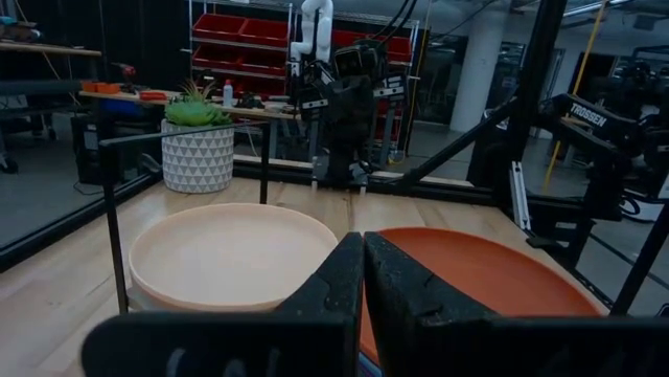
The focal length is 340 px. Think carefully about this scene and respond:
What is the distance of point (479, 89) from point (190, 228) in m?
4.984

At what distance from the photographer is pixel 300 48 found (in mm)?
2663

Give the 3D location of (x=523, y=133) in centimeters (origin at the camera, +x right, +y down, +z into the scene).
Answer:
(39.8, -12.4, 71.8)

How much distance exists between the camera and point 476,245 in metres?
0.344

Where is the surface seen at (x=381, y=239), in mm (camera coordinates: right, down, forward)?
(13, 14, 99)

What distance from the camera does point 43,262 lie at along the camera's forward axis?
0.392 metres

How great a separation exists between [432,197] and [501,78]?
472.3 cm

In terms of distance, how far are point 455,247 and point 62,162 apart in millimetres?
4221

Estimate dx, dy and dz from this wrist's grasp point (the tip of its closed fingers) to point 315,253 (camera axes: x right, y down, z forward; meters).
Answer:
(-0.033, 0.047, 0.251)

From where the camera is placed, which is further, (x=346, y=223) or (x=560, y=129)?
(x=560, y=129)

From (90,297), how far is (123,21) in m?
4.358

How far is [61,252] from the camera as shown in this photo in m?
0.414

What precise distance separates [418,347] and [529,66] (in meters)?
0.776

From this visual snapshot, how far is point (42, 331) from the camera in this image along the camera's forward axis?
29.8 cm

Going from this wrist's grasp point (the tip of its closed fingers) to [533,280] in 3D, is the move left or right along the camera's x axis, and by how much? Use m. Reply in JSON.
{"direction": "right", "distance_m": 0.170}

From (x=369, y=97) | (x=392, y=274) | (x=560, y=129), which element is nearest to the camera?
(x=392, y=274)

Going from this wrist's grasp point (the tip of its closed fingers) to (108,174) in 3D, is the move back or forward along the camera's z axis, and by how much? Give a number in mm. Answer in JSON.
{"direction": "forward", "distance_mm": 154}

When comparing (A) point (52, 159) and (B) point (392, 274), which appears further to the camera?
(A) point (52, 159)

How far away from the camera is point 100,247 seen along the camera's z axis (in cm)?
43.2

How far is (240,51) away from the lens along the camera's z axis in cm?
366.9

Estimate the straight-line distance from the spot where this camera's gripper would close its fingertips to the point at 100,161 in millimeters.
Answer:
250

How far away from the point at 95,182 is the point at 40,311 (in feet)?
10.953

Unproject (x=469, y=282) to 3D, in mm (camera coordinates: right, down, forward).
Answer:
(129, 88, 327)

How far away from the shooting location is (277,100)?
11.325ft

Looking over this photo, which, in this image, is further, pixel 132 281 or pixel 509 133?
pixel 509 133

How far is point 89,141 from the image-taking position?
9.687ft

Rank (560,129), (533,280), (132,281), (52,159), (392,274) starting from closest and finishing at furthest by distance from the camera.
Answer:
1. (392,274)
2. (132,281)
3. (533,280)
4. (560,129)
5. (52,159)
